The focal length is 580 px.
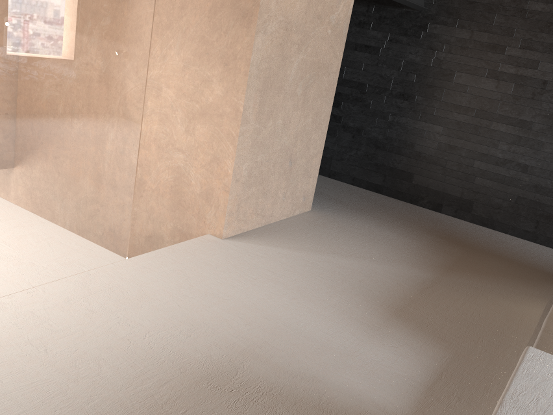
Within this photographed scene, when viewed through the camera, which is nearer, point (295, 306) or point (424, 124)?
point (295, 306)

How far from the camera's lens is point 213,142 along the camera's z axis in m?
4.43

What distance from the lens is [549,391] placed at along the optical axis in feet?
6.80

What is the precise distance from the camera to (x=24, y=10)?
277 centimetres

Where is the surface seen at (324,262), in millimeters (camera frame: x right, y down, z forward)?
(376, 428, 4456)

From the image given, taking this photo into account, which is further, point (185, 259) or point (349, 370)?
point (185, 259)

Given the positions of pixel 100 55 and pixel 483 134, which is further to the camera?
pixel 483 134

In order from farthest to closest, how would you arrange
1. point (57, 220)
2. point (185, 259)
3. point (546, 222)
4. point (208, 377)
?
point (546, 222)
point (185, 259)
point (57, 220)
point (208, 377)

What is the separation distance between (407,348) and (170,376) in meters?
1.43

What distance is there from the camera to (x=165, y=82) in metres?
4.60

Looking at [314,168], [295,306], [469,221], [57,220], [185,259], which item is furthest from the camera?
[469,221]

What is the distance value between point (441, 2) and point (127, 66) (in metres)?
4.03

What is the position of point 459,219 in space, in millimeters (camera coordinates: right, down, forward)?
(2053, 138, 6379)

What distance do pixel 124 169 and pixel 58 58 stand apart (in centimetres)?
84

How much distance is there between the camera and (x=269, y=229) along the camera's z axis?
496cm

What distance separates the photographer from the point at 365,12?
21.6 ft

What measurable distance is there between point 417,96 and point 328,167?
1.41m

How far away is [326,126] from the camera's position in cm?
543

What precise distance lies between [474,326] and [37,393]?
107 inches

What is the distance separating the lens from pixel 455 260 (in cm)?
505

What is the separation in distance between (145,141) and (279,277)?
5.62 ft

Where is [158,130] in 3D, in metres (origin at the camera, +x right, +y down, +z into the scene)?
(-0.96, -0.62, 4.72)

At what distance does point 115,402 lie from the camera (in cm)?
250
